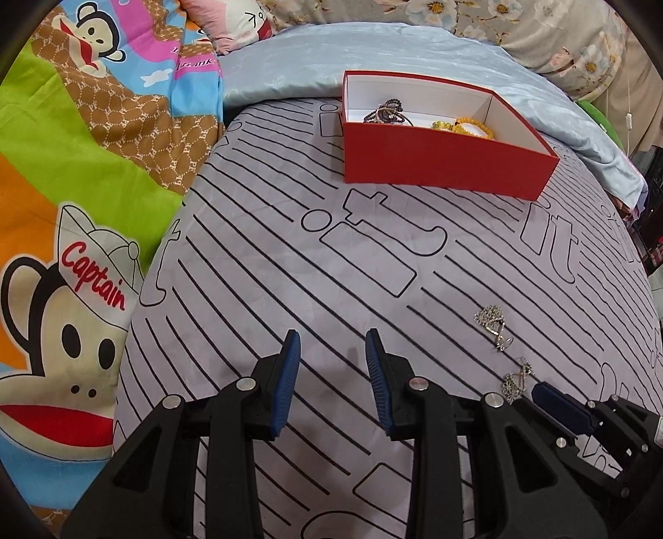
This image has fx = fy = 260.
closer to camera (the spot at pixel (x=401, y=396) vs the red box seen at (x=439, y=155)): the spot at pixel (x=401, y=396)
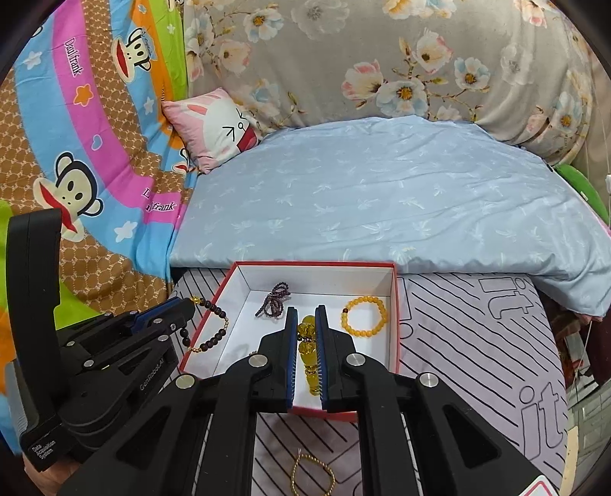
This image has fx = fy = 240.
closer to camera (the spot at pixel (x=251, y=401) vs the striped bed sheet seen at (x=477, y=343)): the spot at pixel (x=251, y=401)
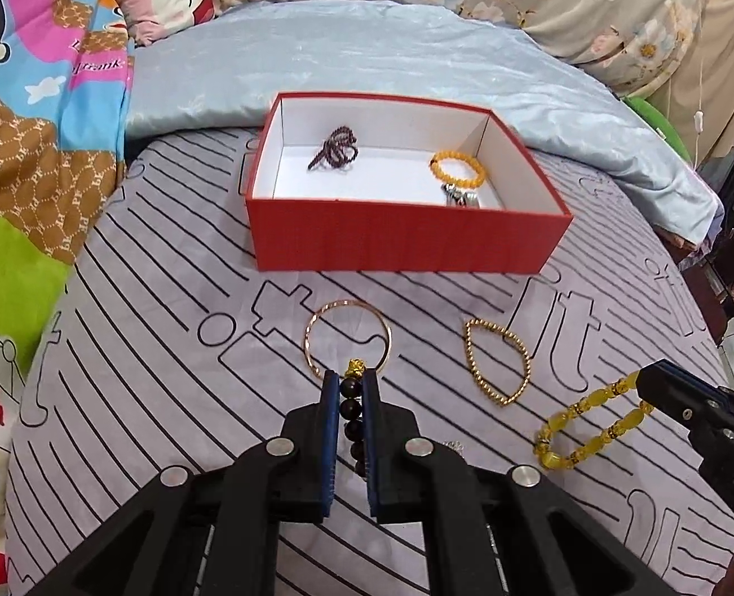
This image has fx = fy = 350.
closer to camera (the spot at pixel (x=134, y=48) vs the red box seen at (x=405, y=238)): the red box seen at (x=405, y=238)
